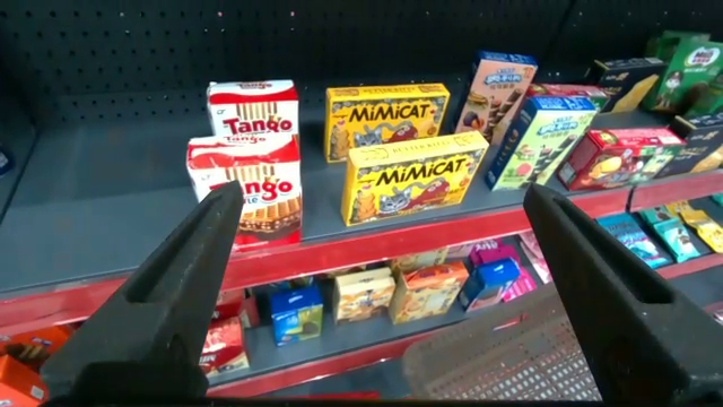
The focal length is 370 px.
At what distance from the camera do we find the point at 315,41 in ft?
1.915

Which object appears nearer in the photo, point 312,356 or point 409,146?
point 409,146

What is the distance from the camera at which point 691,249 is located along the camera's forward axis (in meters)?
1.068

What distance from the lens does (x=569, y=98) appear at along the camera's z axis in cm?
47.5

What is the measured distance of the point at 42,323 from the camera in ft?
1.299

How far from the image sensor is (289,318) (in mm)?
716

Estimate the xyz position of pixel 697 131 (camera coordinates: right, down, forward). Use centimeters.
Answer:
(51.0, -11.0, 55.8)

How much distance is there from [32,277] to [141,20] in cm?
34.5

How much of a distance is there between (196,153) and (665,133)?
0.655 metres

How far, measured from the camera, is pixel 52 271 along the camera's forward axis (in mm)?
403

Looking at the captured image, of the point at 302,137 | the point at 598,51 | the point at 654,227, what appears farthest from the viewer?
the point at 654,227

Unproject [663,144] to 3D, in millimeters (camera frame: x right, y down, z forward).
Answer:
(447, -88, 543)

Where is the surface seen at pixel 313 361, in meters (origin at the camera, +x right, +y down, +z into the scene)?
(-0.097, 0.332, 0.786)

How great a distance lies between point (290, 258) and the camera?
452mm

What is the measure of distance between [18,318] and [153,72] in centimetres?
35.5

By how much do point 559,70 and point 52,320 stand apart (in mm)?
938

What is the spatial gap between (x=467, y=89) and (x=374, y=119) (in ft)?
0.516

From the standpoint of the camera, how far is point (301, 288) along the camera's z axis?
74.6 centimetres

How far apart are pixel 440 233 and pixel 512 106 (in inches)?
9.57

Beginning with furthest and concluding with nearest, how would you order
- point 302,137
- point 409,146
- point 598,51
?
point 598,51, point 302,137, point 409,146

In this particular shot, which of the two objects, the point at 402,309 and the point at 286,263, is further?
the point at 402,309

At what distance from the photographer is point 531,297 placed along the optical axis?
0.510m
